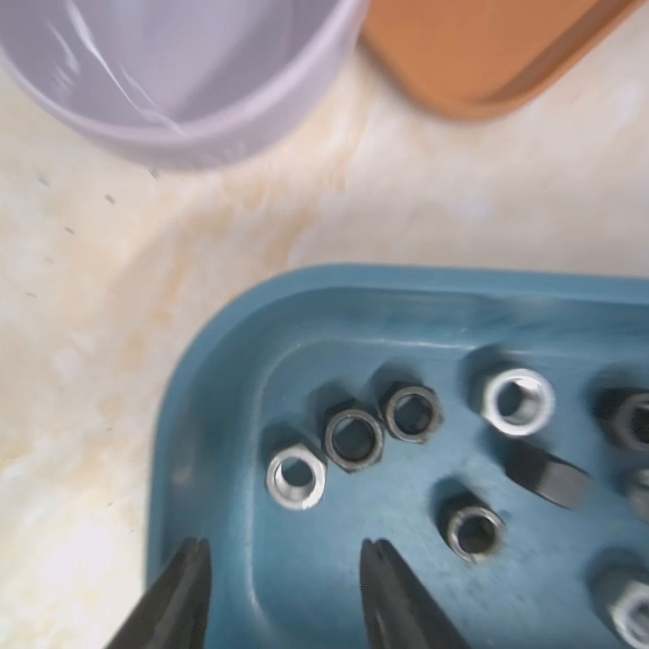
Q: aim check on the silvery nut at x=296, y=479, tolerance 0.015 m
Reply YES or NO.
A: NO
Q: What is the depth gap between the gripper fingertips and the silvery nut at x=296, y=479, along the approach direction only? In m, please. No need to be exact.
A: 0.05
